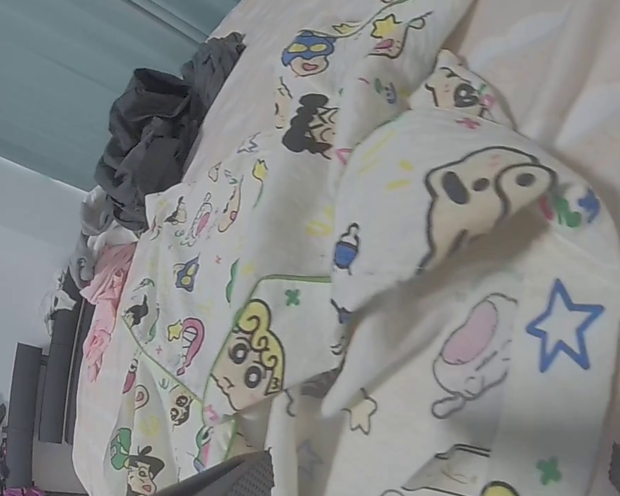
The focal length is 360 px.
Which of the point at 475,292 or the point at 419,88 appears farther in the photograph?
the point at 419,88

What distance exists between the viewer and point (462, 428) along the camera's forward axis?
10.0 centimetres

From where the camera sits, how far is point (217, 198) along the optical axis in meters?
0.364

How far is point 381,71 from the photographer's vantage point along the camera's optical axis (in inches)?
6.61

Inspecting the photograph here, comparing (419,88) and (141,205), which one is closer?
(419,88)

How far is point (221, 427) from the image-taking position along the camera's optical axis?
0.583 feet

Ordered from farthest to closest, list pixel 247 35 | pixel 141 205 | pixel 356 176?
1. pixel 247 35
2. pixel 141 205
3. pixel 356 176

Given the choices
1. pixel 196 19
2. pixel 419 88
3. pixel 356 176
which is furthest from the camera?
pixel 196 19

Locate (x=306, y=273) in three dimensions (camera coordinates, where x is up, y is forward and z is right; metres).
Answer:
(-0.012, 0.168, -0.002)

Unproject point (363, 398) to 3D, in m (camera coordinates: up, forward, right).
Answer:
(-0.059, 0.136, 0.019)

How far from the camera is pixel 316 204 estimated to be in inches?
7.49

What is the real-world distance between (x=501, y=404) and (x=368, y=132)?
125 millimetres

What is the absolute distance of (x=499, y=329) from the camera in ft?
0.325

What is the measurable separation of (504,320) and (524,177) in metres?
0.045

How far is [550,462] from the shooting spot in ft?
0.243

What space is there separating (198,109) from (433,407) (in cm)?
65.9

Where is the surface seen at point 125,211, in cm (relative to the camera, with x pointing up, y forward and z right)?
(6.0, 59.3, -30.1)

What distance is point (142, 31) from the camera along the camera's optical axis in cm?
152.3

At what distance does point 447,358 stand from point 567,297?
4.5cm

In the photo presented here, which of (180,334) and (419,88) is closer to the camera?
(419,88)

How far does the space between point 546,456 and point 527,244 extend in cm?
6.4

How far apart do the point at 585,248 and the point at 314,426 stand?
13.3 cm

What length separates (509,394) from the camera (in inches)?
3.55
